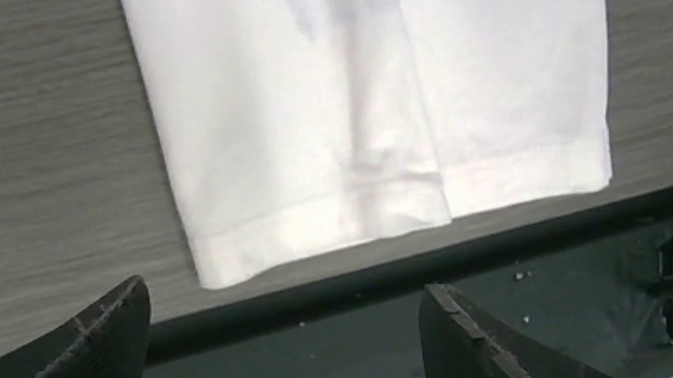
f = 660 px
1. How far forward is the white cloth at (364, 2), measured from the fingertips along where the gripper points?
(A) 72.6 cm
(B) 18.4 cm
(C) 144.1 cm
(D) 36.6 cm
(B) 18.4 cm
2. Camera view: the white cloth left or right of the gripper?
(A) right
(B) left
(A) right
